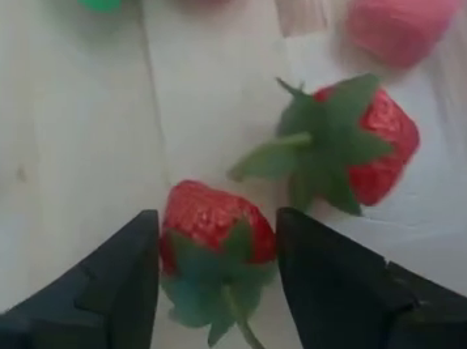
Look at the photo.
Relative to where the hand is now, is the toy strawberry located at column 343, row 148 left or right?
Right.
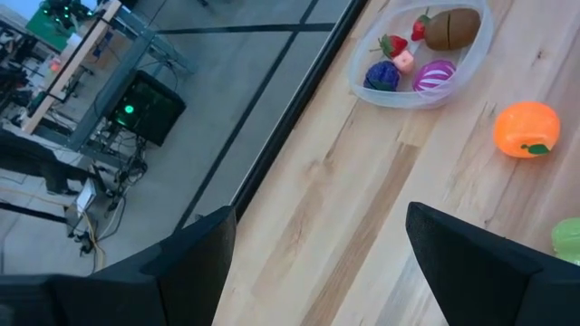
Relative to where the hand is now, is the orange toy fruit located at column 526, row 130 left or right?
Right.
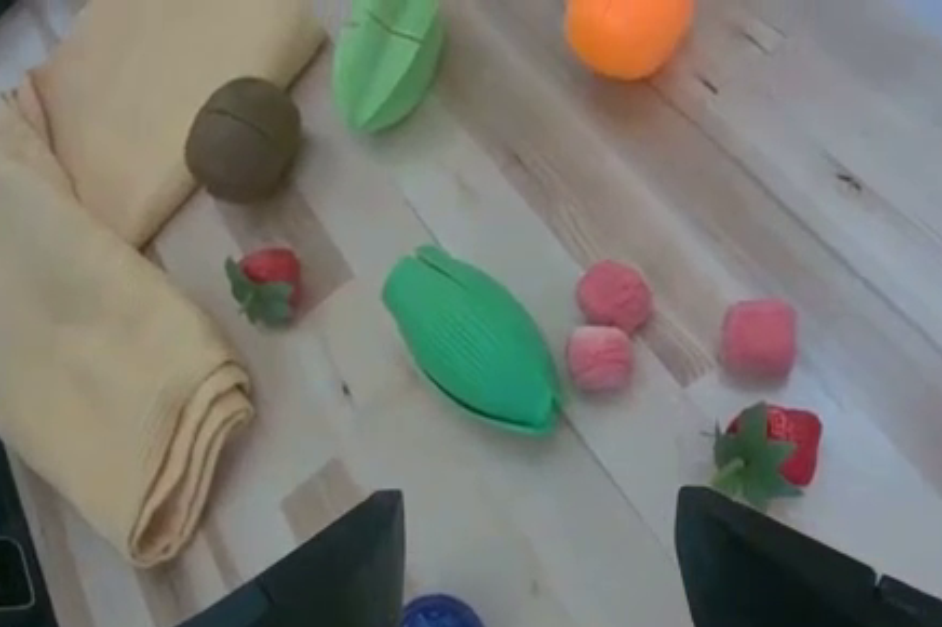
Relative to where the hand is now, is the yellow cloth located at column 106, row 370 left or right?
Left.
